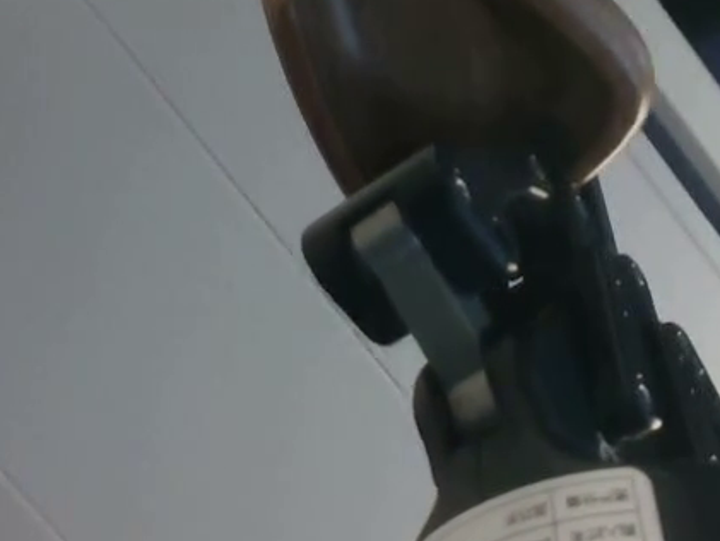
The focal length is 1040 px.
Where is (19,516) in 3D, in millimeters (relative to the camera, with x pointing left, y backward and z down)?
(384, -1190, 278)

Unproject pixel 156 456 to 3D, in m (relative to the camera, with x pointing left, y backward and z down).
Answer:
(0.233, -1.198, 0.213)

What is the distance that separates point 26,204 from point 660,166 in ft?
2.405

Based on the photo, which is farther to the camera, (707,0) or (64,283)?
(707,0)

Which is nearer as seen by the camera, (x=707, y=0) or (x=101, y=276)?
(x=101, y=276)

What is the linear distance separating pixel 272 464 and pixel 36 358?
0.949 ft

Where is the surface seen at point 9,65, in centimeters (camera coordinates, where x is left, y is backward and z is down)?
(37.2, -114.4, -21.6)

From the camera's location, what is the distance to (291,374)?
47.39 inches

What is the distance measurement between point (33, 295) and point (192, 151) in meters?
0.236

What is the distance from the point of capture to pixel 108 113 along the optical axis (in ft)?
3.810

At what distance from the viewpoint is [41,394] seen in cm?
118.1

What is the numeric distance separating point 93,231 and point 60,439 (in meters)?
0.237

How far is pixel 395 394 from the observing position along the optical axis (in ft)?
3.985

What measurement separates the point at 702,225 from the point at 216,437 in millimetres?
637

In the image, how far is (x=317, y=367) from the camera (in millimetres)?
1205

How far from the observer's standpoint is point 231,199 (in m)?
1.181

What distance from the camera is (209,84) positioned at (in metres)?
1.167

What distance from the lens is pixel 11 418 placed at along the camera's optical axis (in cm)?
118.0

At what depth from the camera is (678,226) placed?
1.256 meters

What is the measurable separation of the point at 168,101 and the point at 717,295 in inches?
27.29
